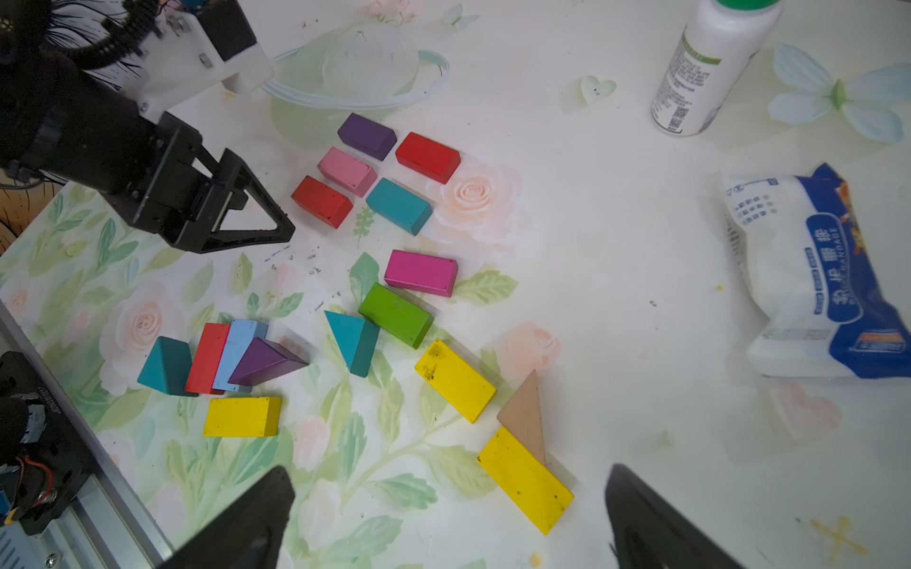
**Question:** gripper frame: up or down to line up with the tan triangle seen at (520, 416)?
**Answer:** down

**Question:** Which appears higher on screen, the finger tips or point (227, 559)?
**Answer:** The finger tips.

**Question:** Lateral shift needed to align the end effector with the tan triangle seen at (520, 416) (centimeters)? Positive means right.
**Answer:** 4.7

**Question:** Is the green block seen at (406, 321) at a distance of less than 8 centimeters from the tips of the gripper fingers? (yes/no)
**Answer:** No.

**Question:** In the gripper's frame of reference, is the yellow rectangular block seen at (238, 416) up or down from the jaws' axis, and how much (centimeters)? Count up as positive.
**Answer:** -11.5

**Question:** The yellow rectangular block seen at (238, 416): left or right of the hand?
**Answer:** left

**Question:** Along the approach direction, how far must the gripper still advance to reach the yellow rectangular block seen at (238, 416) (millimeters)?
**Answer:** 134

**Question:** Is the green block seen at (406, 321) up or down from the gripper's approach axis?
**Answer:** down

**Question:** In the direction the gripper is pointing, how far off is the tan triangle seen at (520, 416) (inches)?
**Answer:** 3.7

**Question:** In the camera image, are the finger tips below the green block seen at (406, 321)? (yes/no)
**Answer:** Yes.

